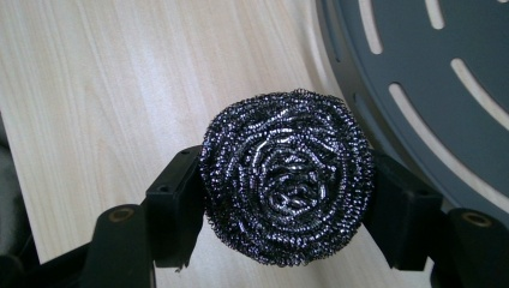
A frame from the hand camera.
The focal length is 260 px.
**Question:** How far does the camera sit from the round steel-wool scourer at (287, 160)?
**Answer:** 0.065 m

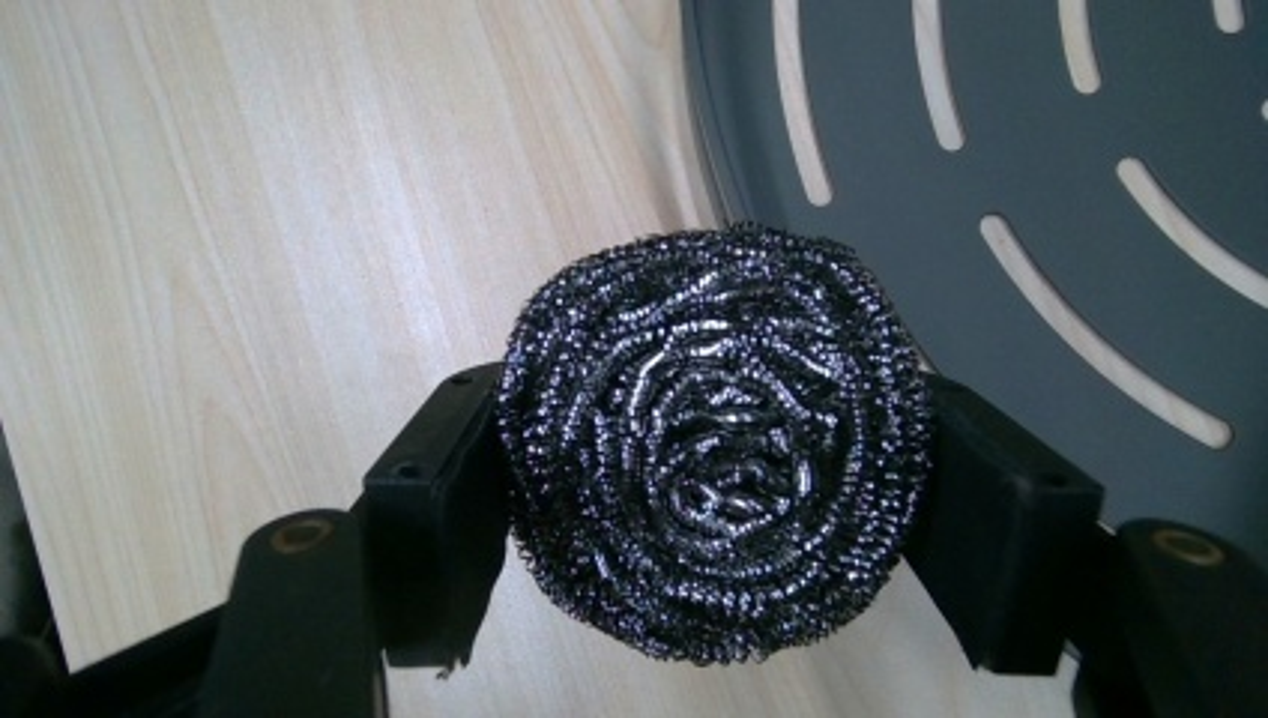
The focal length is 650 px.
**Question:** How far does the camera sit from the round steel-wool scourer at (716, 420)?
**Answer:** 0.065 m

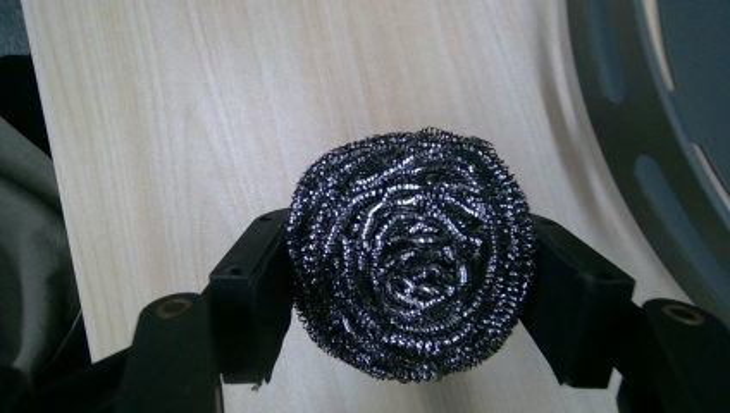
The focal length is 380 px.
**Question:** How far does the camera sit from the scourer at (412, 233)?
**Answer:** 0.065 m

